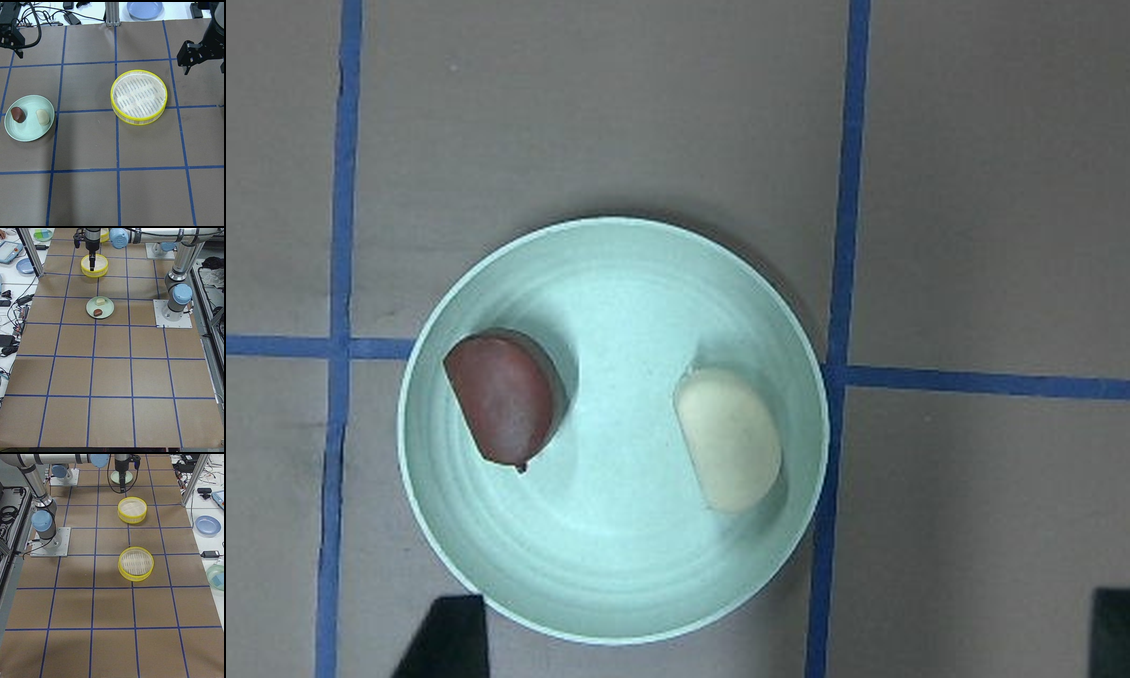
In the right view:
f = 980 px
Prompt: For this image, determine the depth of the cream-white bun at (727, 435). Use cm.
Response: Depth: 45.0 centimetres.

Prompt: In which lateral direction, left or right, does the dark reddish-brown bun at (505, 399) sit relative to the gripper?
Response: Left, I think.

Prompt: How far ahead of your fingertips is the dark reddish-brown bun at (505, 399), counting only the way the gripper faces in cm?
Response: About 28.2 centimetres.

Prompt: Looking at the image, how far left or right of the fingertips is the cream-white bun at (727, 435) in cm?
Response: 0.3 centimetres left or so.

